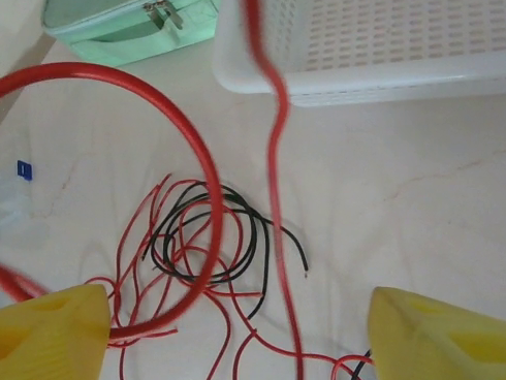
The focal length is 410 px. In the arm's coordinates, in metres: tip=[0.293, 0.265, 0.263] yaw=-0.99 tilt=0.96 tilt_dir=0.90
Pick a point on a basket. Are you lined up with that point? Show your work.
Basket: pixel (392, 5)
Going straight down, the gripper lands at: (373, 331)
Offset right in the picture ≈ 0.057 m
Offset up in the picture ≈ 0.286 m
Picture right, in the arm's axes = (cos(yaw), sin(yaw)) = (cos(-0.99), sin(-0.99)) = (0.549, -0.836)
Picture up, in the arm's axes = (-sin(yaw), cos(yaw)) = (0.836, 0.549)
Move = offset right × picture right + offset up × picture up = 0.057 × (0.549, -0.836) + 0.286 × (0.836, 0.549) = (0.270, 0.109) m
Target = tip + move = (0.293, 0.265) + (0.270, 0.109) = (0.563, 0.374) m
Distance to move = √(0.270² + 0.109²) = 0.291 m
Lined up (within 0.02 m)? 0.291 ≥ 0.02, so no
